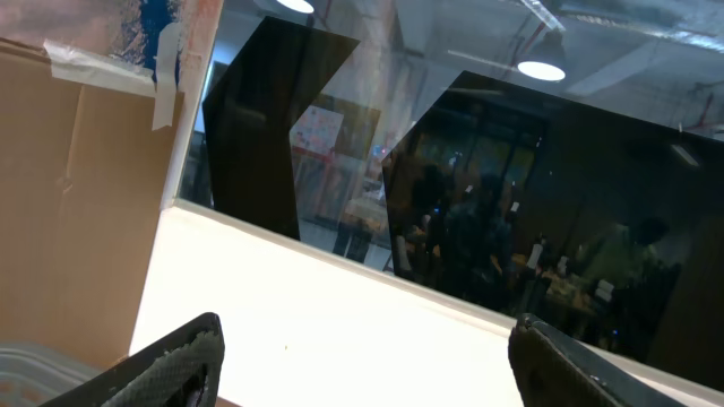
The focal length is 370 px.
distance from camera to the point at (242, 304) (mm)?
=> Around 780 millimetres.
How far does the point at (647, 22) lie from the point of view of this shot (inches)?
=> Around 24.8 inches.
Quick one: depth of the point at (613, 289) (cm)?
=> Around 68.4 centimetres.
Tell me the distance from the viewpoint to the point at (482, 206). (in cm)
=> Around 70.9 centimetres.
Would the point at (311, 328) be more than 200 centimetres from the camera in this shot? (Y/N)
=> N.
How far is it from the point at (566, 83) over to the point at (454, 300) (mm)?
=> Around 458 millimetres.
